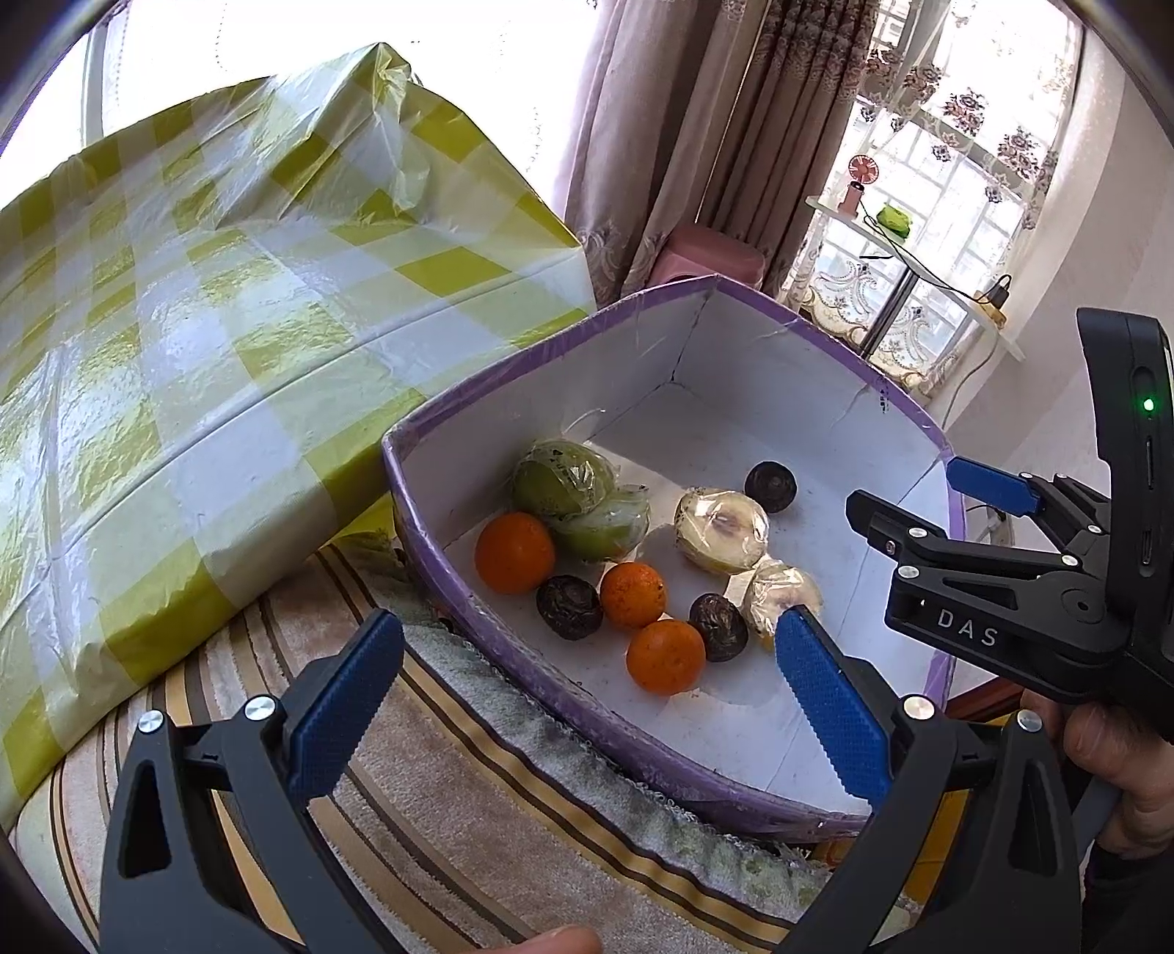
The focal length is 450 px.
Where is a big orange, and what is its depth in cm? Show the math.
Location: (515, 548)
Edge pixels: (477, 572), (549, 536)
Apparent size = sqrt((549 - 477)^2 + (572 - 536)^2) = 80 px
Real size ≈ 4.3 cm
Distance from the camera = focal length * real size / apparent size = 450 * 4.3 / 80 = 24.2 cm
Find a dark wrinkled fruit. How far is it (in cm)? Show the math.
Location: (569, 601)
Edge pixels: (553, 576), (586, 636)
Apparent size = sqrt((586 - 553)^2 + (636 - 576)^2) = 68 px
Real size ≈ 3.6 cm
Distance from the camera = focal length * real size / apparent size = 450 * 3.6 / 68 = 23.8 cm
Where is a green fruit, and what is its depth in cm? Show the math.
Location: (560, 478)
Edge pixels: (512, 478), (614, 478)
Apparent size = 614 - 512 = 102 px
Real size ≈ 5.8 cm
Distance from the camera = focal length * real size / apparent size = 450 * 5.8 / 102 = 25.6 cm
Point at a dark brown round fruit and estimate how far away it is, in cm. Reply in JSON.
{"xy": [772, 485], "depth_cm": 31.8}
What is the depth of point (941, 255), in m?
1.184
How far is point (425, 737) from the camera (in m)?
0.110
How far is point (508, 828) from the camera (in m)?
0.093
